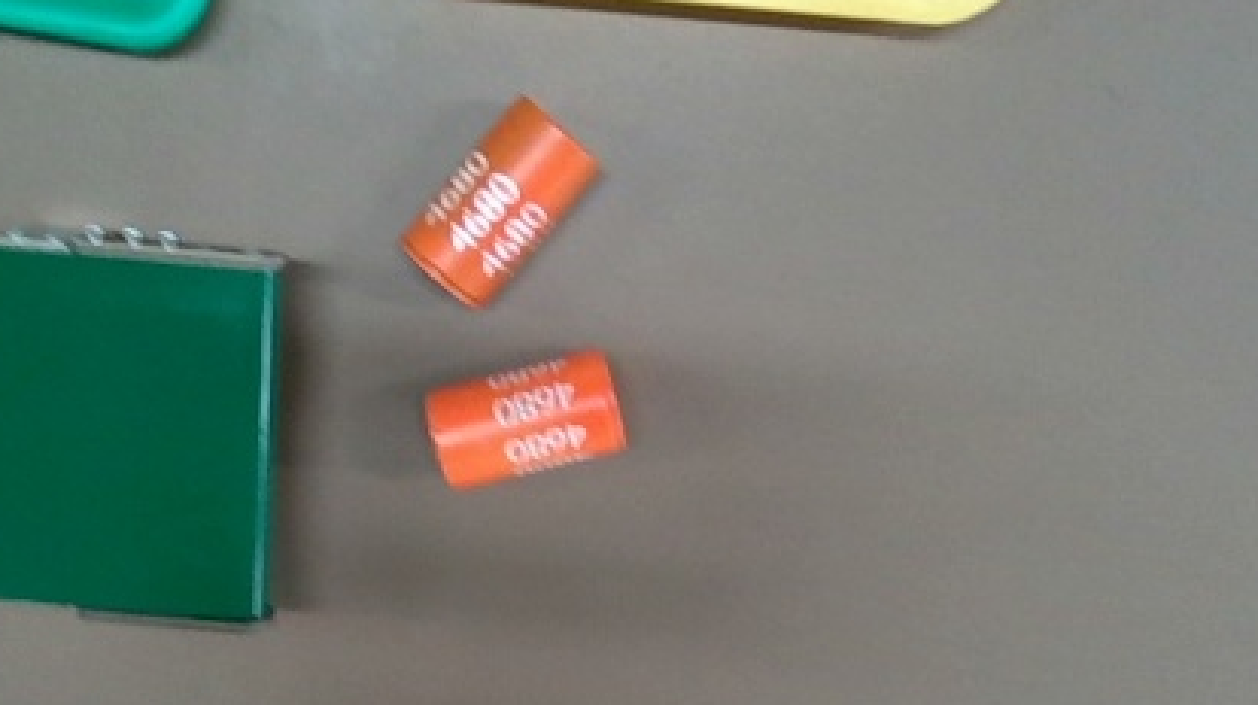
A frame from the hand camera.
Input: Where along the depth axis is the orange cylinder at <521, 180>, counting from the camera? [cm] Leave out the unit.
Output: 47.9
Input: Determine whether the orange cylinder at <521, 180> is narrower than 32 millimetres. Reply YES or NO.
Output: NO
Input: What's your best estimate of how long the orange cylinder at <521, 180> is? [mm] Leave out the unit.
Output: 79
